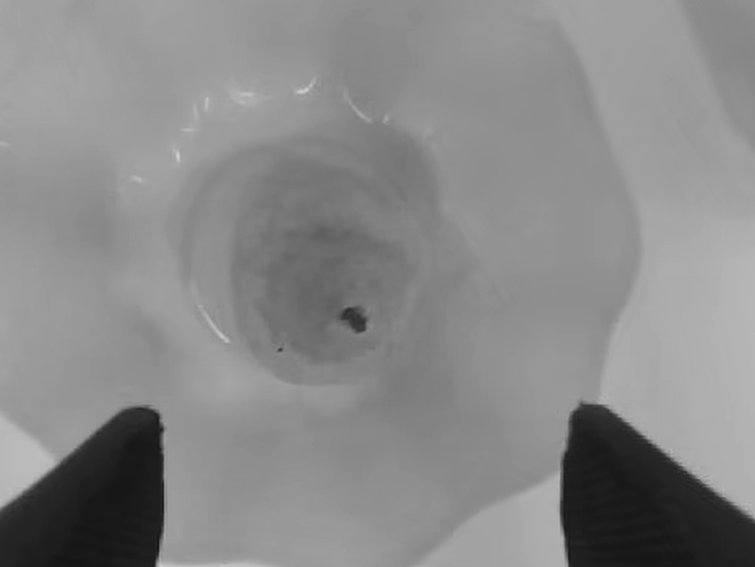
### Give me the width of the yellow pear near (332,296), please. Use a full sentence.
The real width of the yellow pear near (332,296) is roughly 7.3 centimeters.

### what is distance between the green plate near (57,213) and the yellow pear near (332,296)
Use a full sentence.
Measured in 3D, the distance from the green plate near (57,213) to the yellow pear near (332,296) is 10.2 centimeters.

